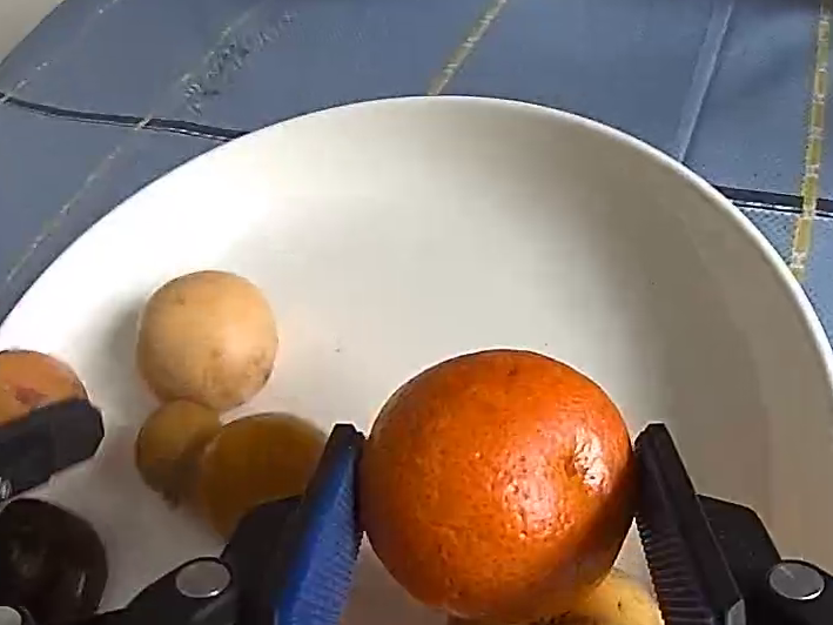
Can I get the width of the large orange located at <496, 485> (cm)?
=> 4.2 cm.
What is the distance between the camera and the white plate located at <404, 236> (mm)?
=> 233 mm.
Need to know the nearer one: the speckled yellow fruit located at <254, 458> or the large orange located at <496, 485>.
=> The large orange.
